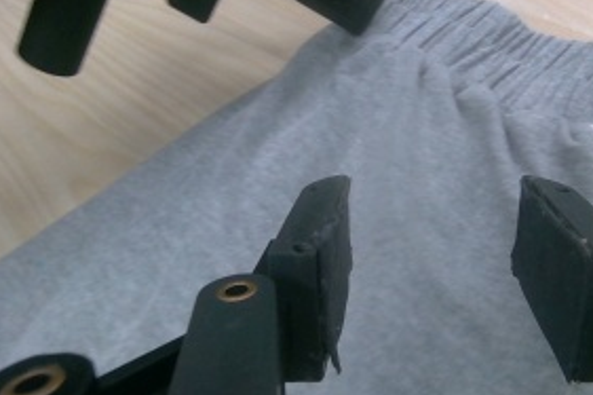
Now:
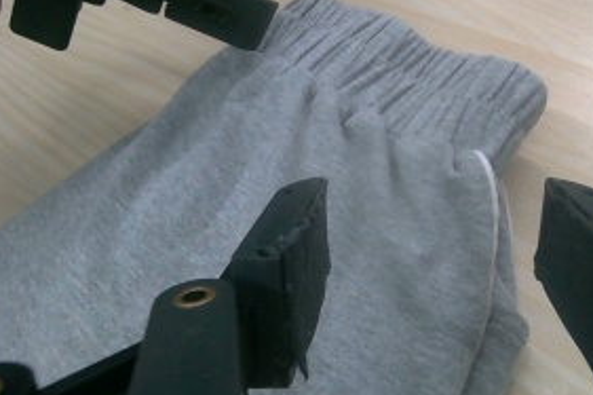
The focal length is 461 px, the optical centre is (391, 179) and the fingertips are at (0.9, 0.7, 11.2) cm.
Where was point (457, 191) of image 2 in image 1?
[576, 158]
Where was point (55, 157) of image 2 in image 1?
[157, 120]
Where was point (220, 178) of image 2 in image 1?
[336, 142]
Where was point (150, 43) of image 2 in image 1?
[237, 21]
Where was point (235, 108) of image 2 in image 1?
[346, 80]
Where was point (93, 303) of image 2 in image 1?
[230, 245]
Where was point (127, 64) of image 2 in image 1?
[216, 38]
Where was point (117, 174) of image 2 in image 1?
[239, 133]
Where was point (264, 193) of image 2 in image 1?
[383, 156]
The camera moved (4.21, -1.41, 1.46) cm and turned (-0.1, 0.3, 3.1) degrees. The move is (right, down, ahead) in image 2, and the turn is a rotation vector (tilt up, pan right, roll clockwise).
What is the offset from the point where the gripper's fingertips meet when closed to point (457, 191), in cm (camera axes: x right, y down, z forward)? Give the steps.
In image 1: (576, 158)
Lens distortion: small
Corrected for the turn = (576, 158) rotated by (0.1, -0.3, -3.1) degrees = (572, 147)
Disparity in x = 572 − 457 = 115 px
Pixels from centre = 572 − 391 = 181 px
Depth = (focal length × move right − pixels from centre × move ahead) ÷ disparity = (461 × 4.21 − 181 × 1.46) ÷ 115 = (1940.81 − 264.26) ÷ 115 = 1676.55 ÷ 115 = 14.6 cm
Right of the camera = (x − centre x) × depth ÷ focal length = (457 − 391) × 14.6 ÷ 461 = 2.1 cm
Down from the camera = (y − centre y) × depth ÷ focal length = (191 − 179) × 14.6 ÷ 461 = 0.4 cm
Offset = (right, down, depth) − fingertips = (2.1, 0.4, 14.6) − (0.9, 0.7, 11.2) = (1.2, -0.3, 3.4) cm
Between the fingers? no
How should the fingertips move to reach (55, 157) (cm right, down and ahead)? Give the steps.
In image 1: (157, 120)
Lens distortion: small
Corrected for the turn = (157, 120) rotated by (0.1, -0.3, -3.1) degrees = (151, 132)
Disparity in x = 151 − 55 = 96 px
Pixels from centre = 151 − 391 = -240 px
Depth = (focal length × move right − pixels from centre × move ahead) ÷ disparity = (461 × 4.21 − (-240) × 1.46) ÷ 96 = (1940.81 − (-350.4)) ÷ 96 = 2291.21 ÷ 96 = 23.9 cm
Right of the camera ≈ -17.6 cm
Down from the camera ≈ -1.1 cm
Offset = (right, down, depth) − fingertips = (-17.6, -1.1, 23.9) − (0.9, 0.7, 11.2) = (-18.5, -1.8, 12.7) cm
Between the fingers? no
